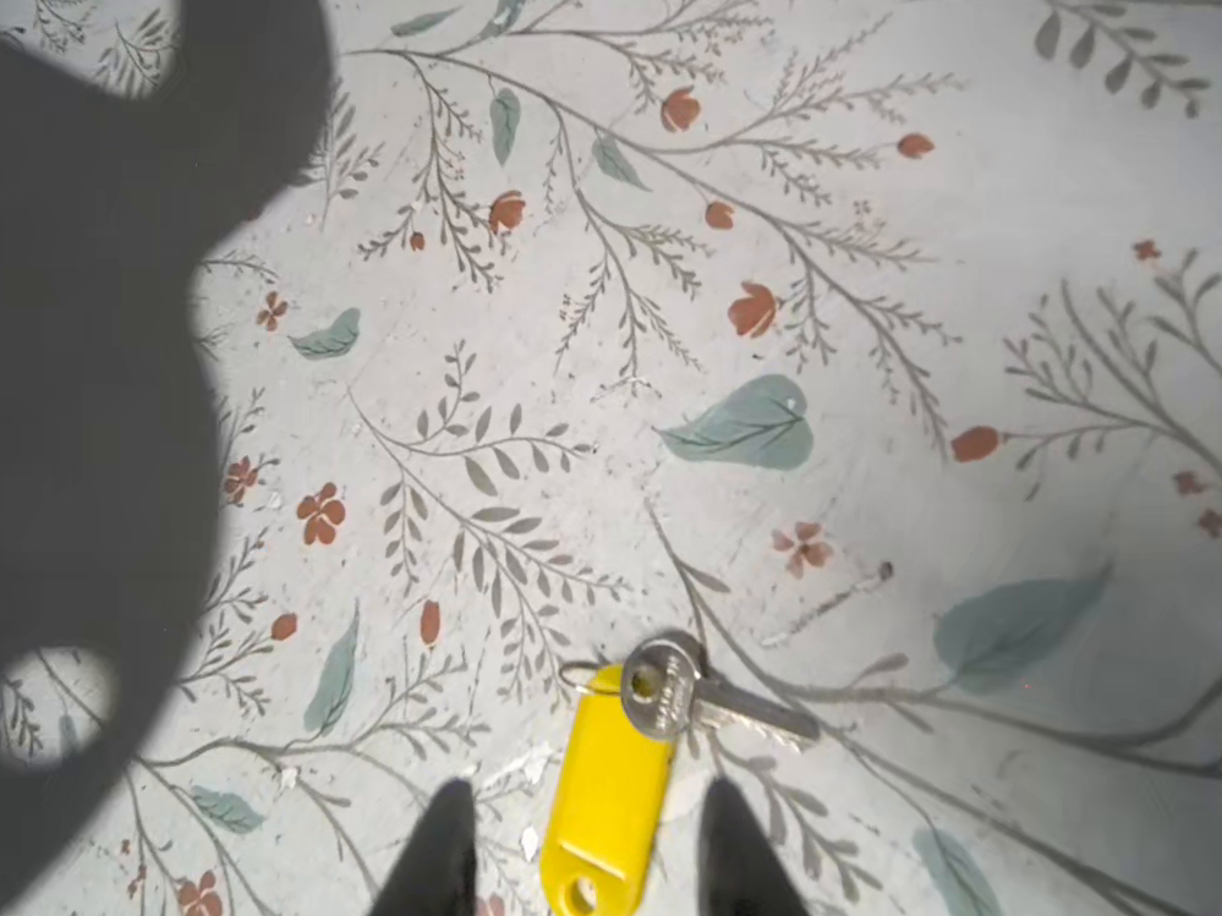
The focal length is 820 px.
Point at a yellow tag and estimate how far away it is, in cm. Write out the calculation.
Location: (618, 764)
Edge pixels: (556, 791), (660, 815)
Span in pixels = sqrt((660 - 556)^2 + (815 - 791)^2) = 107 px
Actual span ≈ 2.2 cm
Depth = focal length * actual span / span in pixels = 820 * 2.2 / 107 = 16.9 cm
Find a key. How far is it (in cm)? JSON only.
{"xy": [674, 698], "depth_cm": 16.7}
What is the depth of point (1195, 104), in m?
0.15
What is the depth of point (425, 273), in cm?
23.5
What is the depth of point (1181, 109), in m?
0.15
